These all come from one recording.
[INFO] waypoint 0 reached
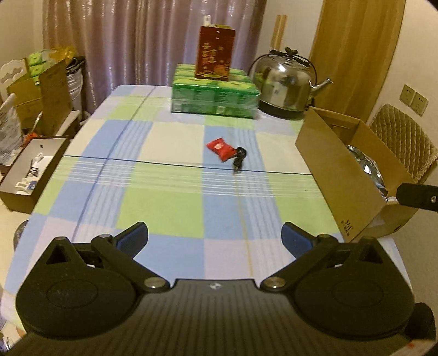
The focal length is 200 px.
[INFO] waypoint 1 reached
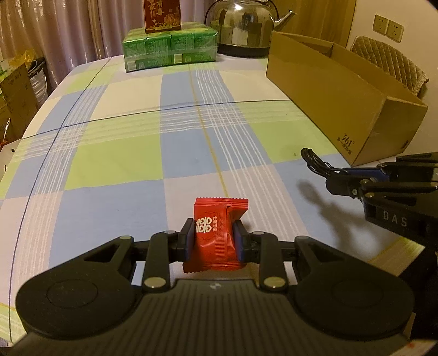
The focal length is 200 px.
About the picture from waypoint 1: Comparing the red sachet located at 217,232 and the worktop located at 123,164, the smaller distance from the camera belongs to the red sachet.
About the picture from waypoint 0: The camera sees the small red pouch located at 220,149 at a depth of 462 mm.
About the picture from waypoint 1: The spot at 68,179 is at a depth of 237 mm.
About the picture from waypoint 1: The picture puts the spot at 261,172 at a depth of 258 mm.
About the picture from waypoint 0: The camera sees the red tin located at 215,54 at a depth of 520 mm.
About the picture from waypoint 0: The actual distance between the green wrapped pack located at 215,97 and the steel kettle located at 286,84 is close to 260 mm.
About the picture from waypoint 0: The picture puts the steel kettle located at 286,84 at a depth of 615 mm.
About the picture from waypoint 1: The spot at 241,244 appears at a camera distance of 107 mm.
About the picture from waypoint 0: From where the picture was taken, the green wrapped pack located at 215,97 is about 563 mm away.
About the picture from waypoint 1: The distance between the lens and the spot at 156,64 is 487 mm.
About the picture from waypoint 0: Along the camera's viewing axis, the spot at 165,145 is 470 mm out.
